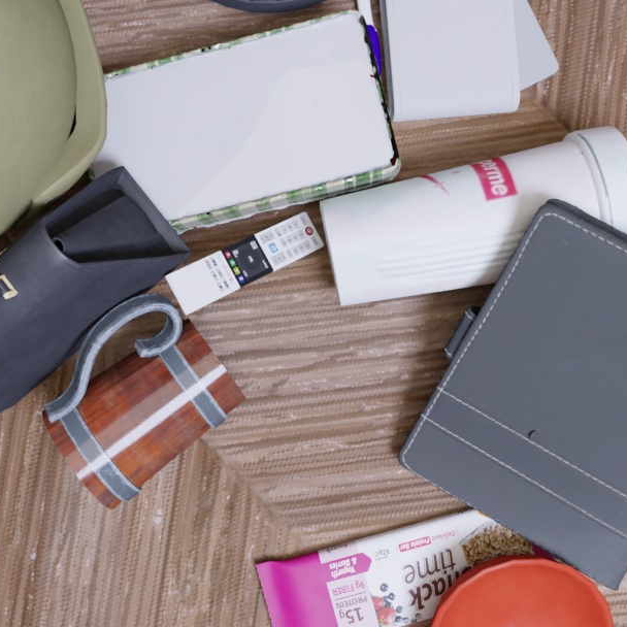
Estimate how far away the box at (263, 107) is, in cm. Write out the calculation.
Edges: (92, 166), (382, 91)
Real size ~ 20.1 cm
Size in the image = sqrt((382 - 92)**2 + (166 - 91)**2) = 300 px
Focal length ~ 950 px
Distance from the camera = focal length * real size / size in the image = 950 * 20.1 / 300 = 63.6 cm
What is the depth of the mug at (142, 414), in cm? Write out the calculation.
Edges: (64, 456), (203, 338)
Real size ~ 11.7 cm
Size in the image = sqrt((203 - 64)**2 + (456 - 338)**2) = 182 px
Distance from the camera = focal length * real size / size in the image = 950 * 11.7 / 182 = 61.1 cm
